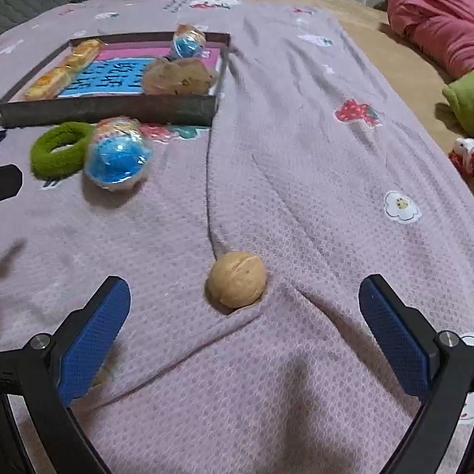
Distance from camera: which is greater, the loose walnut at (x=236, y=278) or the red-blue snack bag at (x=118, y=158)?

the red-blue snack bag

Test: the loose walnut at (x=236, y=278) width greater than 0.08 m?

no

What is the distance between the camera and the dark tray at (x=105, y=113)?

about 0.290 m

